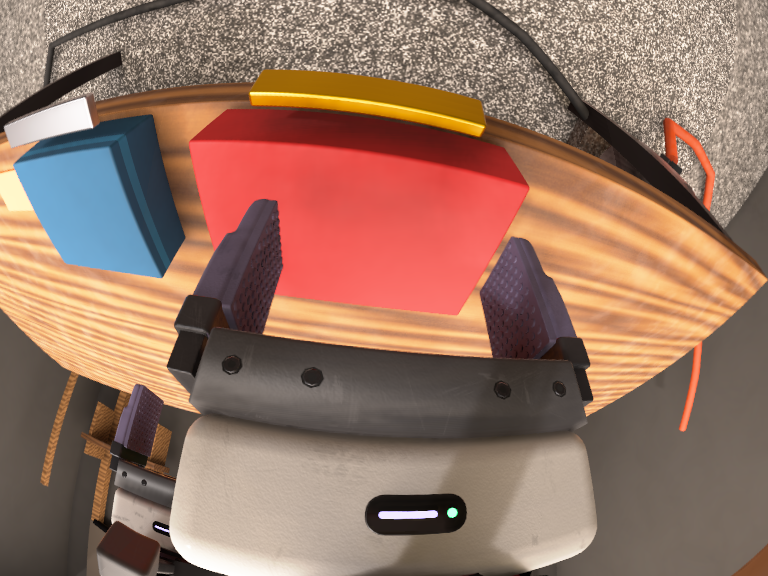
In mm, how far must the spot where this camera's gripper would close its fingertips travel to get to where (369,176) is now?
42

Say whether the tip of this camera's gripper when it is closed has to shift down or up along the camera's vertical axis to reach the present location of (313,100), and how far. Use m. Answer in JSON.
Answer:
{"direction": "up", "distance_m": 0.074}

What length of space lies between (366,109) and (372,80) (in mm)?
20

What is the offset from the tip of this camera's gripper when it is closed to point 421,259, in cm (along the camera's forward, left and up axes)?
(5.8, -2.0, 0.2)

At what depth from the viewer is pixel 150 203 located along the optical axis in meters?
0.174

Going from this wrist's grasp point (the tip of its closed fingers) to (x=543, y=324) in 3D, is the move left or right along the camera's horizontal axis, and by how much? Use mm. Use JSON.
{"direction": "right", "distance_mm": 49}

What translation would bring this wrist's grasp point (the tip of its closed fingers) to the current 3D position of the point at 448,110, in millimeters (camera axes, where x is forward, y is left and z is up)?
(2, -28, 71)

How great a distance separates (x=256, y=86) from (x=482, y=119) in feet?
0.374

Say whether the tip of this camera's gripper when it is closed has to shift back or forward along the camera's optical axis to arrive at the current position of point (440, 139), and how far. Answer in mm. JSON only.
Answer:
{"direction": "forward", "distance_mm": 30}

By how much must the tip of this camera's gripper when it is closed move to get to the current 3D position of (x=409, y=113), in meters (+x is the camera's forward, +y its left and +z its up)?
(0.002, -0.009, 0.068)

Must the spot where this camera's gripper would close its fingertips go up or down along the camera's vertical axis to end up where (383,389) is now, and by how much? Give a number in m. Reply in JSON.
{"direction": "down", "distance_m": 0.037}

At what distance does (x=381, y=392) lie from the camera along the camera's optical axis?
6.2 cm

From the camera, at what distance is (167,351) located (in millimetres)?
431

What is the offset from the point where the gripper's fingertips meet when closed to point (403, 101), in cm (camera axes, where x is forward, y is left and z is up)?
(0.0, -0.6, 7.3)

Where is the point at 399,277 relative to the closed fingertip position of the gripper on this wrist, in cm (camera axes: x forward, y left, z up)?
(7.1, -0.7, -0.9)

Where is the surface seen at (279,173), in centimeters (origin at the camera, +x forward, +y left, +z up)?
(14.2, 5.2, 5.7)

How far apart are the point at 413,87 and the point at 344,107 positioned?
1.49 inches

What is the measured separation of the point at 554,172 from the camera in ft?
0.611

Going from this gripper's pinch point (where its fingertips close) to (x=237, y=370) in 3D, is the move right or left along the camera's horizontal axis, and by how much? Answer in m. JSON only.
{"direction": "left", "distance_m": 0.034}

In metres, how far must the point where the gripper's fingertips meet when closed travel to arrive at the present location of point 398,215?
0.040
